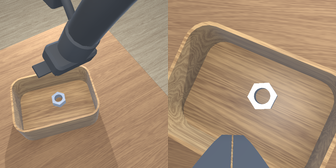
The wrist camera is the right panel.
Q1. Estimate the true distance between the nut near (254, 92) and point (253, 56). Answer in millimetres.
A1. Looks like 62 millimeters.

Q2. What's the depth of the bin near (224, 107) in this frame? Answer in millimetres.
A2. It's roughly 355 millimeters from the lens.

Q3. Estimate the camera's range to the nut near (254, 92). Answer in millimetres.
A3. Estimated at 329 millimeters.

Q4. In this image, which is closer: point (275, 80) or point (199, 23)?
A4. I'd say point (199, 23).

